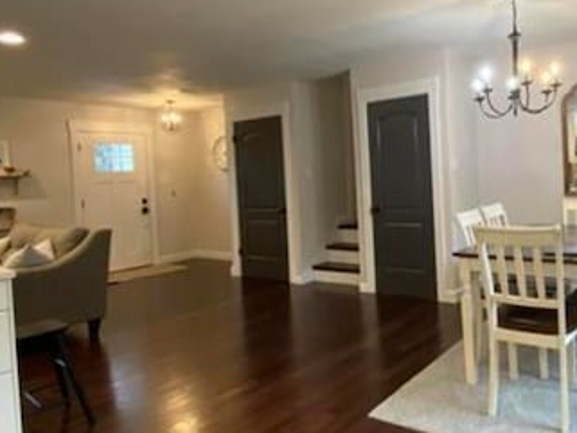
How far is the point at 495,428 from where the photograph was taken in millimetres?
2606

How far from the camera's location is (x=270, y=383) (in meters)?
3.46

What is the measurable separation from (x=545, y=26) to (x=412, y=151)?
5.23 feet

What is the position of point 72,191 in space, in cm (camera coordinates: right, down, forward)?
(-260, -34, 770)

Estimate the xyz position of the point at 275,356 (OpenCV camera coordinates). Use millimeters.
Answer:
(-55, 923, 3934)

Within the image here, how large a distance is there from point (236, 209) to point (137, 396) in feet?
13.0

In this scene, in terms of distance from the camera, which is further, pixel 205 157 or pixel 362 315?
pixel 205 157

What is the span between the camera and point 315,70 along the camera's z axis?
19.2 ft

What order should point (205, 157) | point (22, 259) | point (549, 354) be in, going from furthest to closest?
point (205, 157)
point (22, 259)
point (549, 354)

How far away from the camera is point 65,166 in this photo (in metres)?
7.65

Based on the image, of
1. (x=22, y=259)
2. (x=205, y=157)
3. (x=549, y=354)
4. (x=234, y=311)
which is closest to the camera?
(x=549, y=354)

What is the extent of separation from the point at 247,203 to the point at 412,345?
144 inches

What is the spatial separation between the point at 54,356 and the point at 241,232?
3972 millimetres

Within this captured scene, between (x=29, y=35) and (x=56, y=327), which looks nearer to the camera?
(x=56, y=327)

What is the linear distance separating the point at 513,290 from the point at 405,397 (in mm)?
865

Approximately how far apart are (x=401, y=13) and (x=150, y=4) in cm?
164

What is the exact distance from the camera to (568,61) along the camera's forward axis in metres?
4.48

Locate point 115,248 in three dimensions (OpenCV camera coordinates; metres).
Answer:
(-2.18, 0.40, 8.07)

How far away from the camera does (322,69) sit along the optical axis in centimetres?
577

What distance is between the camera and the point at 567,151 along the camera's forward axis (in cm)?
453

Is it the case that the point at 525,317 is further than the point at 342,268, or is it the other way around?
the point at 342,268

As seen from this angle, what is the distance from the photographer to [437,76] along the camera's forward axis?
15.9 feet

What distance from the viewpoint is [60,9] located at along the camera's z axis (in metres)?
3.83
